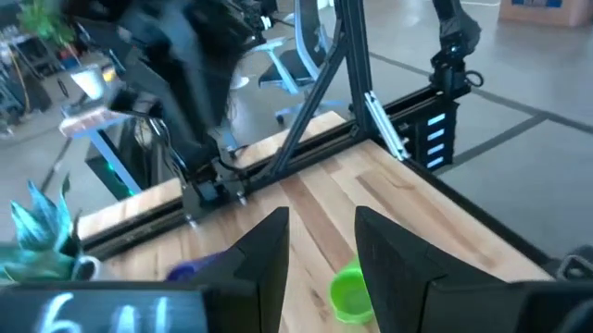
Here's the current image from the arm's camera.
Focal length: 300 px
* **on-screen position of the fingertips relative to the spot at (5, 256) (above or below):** above
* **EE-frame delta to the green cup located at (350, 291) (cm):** right 5.7, down 22.9, forward 21.6
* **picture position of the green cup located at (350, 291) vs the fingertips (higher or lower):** lower
